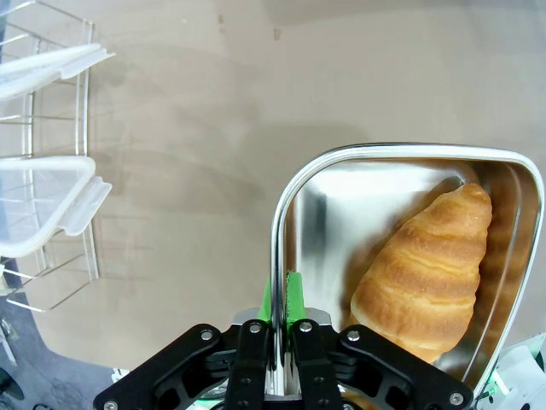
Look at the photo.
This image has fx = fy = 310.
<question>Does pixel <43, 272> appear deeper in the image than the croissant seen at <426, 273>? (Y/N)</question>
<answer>Y</answer>
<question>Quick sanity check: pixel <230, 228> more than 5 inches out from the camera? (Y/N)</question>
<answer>Y</answer>
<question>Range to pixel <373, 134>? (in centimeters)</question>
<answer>29.2 centimeters</answer>
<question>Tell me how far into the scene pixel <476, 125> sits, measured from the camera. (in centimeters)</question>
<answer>28.8 centimeters</answer>
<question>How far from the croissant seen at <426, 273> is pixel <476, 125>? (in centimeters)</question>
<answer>24.6 centimeters</answer>
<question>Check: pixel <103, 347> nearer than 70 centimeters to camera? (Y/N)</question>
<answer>Y</answer>
